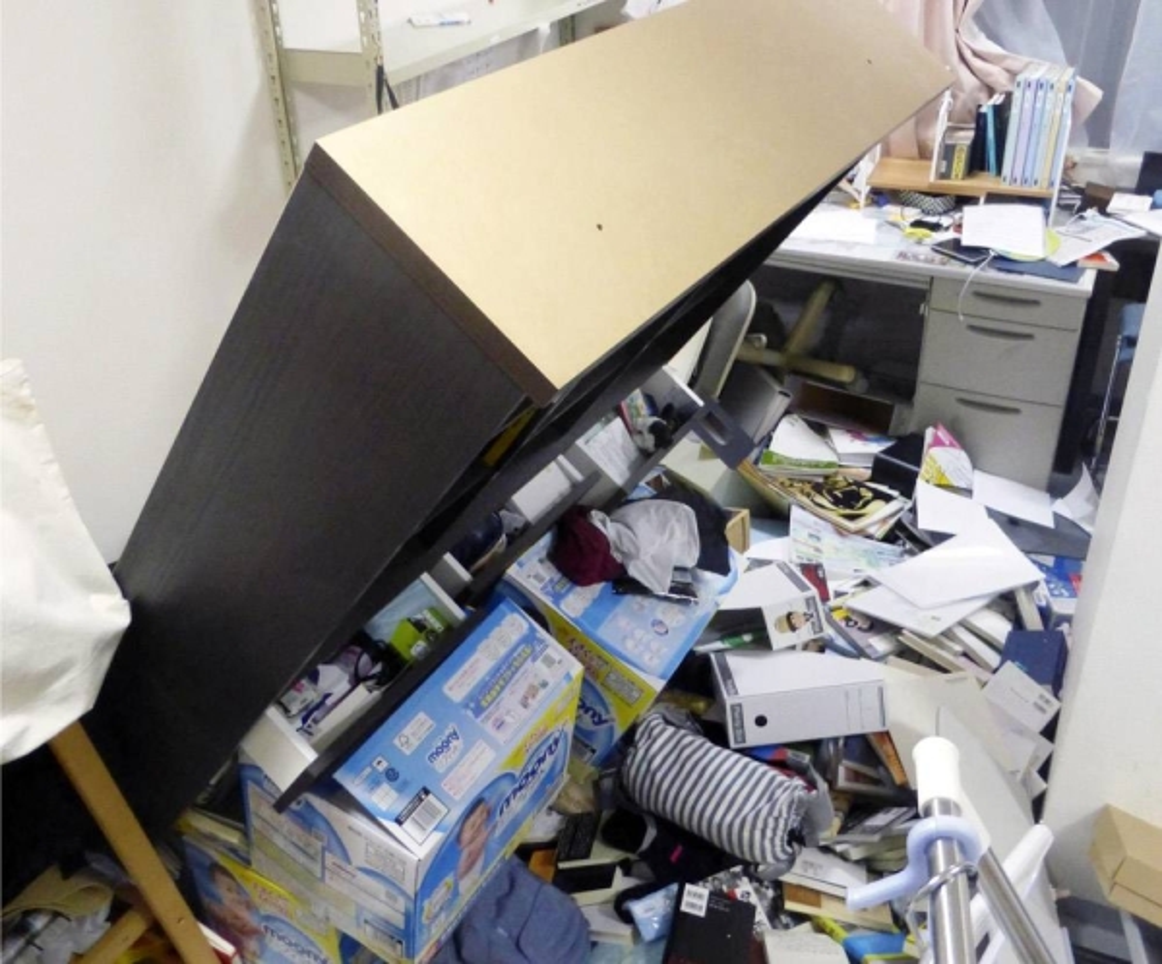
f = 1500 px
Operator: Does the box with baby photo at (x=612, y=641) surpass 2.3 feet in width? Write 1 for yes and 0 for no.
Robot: 0
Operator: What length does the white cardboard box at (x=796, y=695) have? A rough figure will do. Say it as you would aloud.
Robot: One foot
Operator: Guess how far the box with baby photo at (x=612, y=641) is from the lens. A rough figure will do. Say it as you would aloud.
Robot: Nine feet
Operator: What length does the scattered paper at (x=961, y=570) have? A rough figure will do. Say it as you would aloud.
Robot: One foot
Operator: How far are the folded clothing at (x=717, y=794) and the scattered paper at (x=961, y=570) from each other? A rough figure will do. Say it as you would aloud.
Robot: Three feet
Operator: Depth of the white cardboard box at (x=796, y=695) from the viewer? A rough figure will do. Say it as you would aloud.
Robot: Nine feet
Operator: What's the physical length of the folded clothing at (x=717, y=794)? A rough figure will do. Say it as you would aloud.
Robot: One foot
